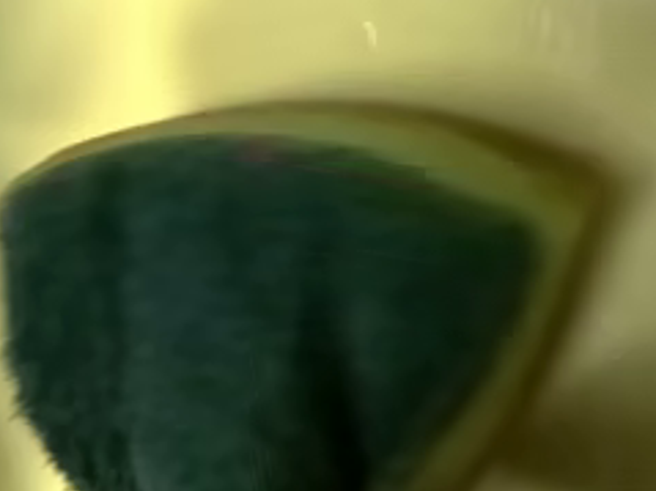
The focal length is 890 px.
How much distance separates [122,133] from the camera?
11.9 centimetres

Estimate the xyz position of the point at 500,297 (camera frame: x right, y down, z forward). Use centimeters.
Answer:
(1.7, 0.5, 9.3)

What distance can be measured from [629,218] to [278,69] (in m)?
0.043

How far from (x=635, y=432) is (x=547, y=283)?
1.8cm

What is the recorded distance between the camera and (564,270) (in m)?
0.094

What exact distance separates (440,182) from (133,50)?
0.046 m

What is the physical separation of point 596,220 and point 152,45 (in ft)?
0.190

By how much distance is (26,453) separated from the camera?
160mm

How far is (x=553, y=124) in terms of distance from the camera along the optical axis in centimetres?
9.1

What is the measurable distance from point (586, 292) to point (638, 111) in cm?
1.9

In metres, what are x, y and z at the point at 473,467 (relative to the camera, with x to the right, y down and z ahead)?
(0.016, 0.026, 0.102)

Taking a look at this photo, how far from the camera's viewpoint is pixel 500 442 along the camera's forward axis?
0.337ft

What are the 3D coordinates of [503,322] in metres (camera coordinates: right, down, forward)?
(0.018, 0.008, 0.094)

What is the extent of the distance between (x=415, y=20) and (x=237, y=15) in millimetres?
23

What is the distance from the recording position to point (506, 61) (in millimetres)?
91

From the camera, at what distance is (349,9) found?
99mm

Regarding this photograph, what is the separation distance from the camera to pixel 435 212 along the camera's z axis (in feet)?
0.303

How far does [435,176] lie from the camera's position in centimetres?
9.4
